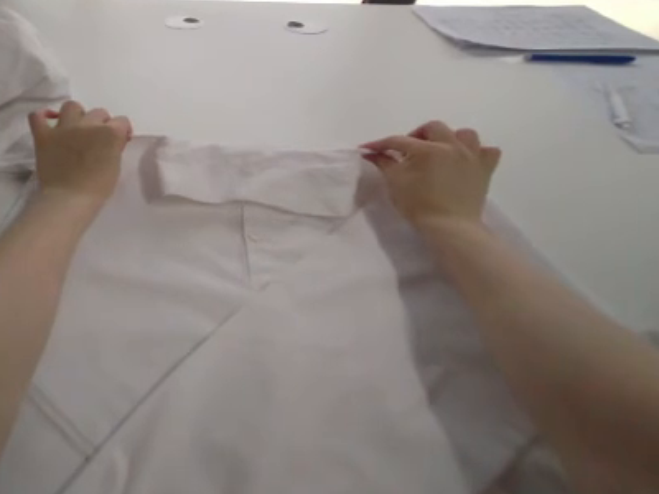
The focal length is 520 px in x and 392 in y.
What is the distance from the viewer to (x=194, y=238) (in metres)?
0.426

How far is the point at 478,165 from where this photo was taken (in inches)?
18.96

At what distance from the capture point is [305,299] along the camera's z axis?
414 millimetres

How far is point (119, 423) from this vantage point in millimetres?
314

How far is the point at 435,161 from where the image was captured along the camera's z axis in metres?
0.461

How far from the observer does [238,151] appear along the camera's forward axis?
1.532ft

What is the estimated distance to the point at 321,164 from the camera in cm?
48.9

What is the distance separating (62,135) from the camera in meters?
0.363
